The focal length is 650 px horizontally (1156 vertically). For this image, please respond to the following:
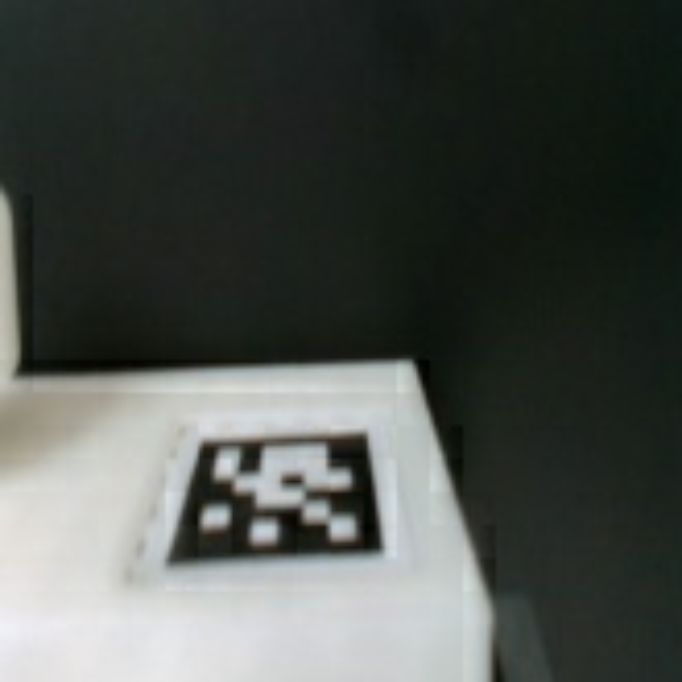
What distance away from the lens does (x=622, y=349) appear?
101mm

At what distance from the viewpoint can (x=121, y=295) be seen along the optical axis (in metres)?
0.10

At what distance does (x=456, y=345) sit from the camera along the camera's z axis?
0.10m

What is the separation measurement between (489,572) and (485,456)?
0.44 inches

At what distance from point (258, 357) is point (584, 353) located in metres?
0.05

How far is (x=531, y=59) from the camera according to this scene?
3.67 inches

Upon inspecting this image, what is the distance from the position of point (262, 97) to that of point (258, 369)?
0.02 m

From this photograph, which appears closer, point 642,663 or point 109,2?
point 109,2

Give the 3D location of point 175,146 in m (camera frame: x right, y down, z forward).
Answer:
(-0.023, -0.016, 0.092)

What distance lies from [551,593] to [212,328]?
0.06 m

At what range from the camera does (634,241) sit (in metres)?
0.10

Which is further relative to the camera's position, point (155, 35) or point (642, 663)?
point (642, 663)

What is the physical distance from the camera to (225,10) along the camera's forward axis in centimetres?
9.0

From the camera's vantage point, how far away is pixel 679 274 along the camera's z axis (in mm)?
99

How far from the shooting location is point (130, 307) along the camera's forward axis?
0.10m

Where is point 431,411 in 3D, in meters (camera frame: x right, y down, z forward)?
(0.014, 0.006, 0.101)

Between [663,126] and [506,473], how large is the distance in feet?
0.12

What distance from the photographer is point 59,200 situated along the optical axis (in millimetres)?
92

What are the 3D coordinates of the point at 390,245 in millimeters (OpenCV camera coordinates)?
(7, -8, 96)

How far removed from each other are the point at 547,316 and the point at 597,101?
0.062 feet
